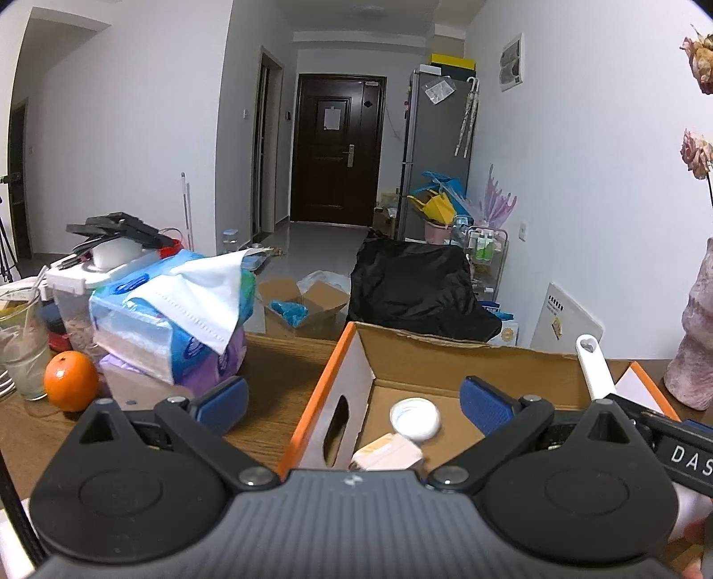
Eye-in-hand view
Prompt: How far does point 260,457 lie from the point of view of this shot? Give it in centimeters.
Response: 24.1

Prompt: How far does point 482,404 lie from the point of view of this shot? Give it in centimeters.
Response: 11.4

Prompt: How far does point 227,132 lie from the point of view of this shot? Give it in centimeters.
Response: 231.2

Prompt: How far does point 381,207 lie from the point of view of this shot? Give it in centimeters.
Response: 424.1

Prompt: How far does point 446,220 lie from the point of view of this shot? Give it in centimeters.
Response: 227.9

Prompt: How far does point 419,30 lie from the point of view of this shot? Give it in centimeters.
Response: 304.7

